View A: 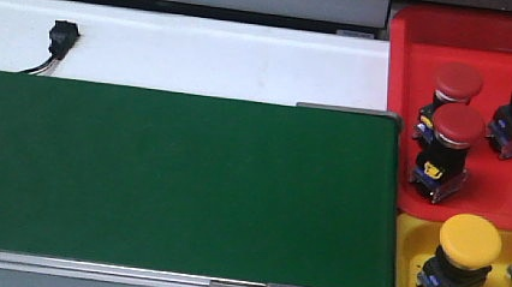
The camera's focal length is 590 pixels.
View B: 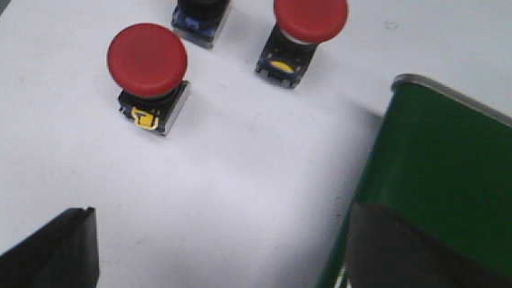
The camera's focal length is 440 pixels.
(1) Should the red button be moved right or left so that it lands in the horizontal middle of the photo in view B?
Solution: Right
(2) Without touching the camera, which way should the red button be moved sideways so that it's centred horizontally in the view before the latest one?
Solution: Left
